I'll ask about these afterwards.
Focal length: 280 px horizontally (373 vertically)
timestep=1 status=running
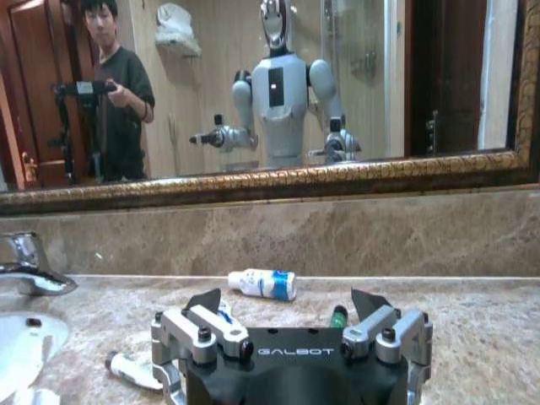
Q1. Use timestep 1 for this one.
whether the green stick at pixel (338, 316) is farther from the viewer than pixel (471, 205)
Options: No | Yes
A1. No

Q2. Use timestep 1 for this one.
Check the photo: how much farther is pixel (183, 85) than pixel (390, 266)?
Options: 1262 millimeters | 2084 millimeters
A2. 2084 millimeters

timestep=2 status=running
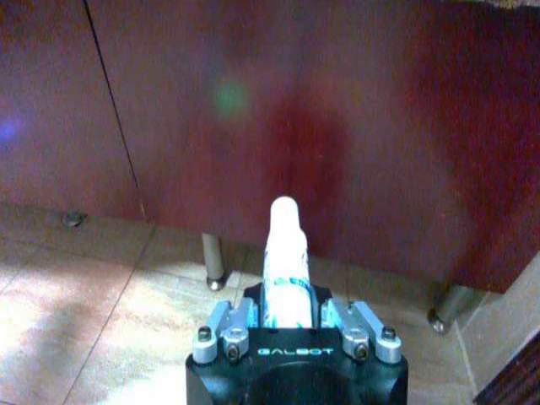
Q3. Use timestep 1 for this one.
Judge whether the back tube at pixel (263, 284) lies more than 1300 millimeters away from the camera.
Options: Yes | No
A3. No

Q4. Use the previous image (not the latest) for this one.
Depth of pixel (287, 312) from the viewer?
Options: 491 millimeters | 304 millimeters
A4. 491 millimeters

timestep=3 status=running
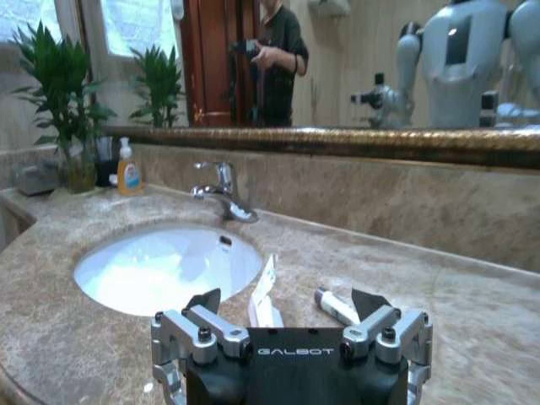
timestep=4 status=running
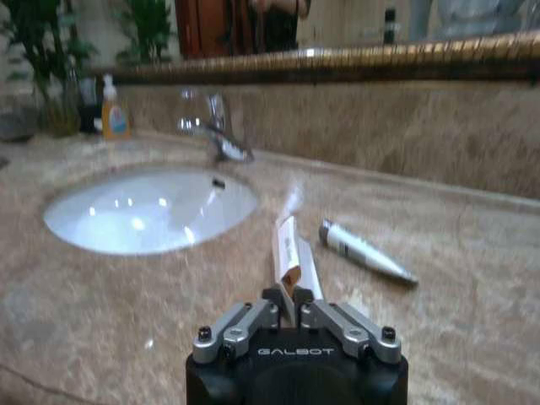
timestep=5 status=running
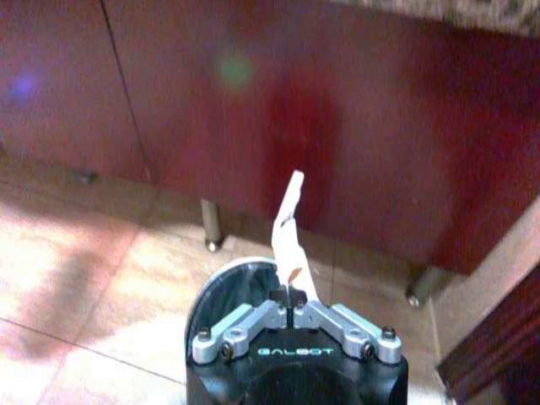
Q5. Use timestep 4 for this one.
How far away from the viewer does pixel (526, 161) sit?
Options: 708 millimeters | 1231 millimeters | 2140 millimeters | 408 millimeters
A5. 408 millimeters

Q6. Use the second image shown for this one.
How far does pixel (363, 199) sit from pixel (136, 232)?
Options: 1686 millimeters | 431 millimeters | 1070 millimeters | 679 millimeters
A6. 679 millimeters

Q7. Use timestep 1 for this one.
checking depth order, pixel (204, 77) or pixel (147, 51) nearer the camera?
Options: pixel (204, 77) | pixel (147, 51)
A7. pixel (147, 51)

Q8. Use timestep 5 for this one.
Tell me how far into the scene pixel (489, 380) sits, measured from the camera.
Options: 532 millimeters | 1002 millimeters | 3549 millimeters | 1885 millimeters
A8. 532 millimeters

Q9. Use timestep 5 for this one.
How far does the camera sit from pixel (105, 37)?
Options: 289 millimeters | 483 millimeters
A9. 483 millimeters

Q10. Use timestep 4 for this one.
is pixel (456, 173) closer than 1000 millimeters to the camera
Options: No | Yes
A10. Yes

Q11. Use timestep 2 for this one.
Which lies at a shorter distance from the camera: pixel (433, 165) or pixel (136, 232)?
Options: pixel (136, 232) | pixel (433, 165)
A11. pixel (433, 165)

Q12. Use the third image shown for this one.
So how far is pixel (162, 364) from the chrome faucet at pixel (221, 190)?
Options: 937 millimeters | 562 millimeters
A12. 562 millimeters

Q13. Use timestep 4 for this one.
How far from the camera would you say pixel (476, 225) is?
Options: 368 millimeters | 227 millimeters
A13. 368 millimeters

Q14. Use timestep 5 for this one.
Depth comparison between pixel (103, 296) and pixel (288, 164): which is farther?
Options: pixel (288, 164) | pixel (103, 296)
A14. pixel (103, 296)

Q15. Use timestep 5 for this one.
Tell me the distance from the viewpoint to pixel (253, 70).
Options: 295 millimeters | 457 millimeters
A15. 457 millimeters

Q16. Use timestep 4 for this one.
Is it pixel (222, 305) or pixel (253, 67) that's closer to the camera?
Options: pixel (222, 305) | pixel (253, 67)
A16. pixel (222, 305)

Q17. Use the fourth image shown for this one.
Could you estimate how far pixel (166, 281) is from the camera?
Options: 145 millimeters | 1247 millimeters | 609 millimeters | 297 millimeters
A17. 297 millimeters

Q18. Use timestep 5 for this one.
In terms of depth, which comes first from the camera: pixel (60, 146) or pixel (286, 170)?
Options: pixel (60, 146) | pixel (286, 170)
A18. pixel (286, 170)

